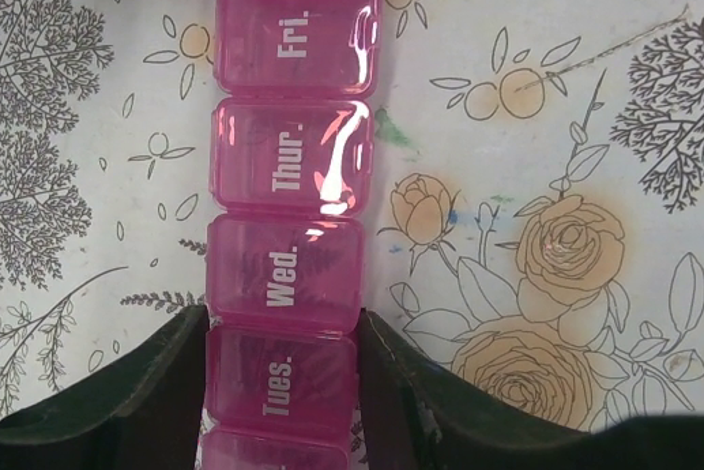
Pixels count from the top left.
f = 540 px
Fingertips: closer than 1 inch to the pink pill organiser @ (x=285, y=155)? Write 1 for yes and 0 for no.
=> 0
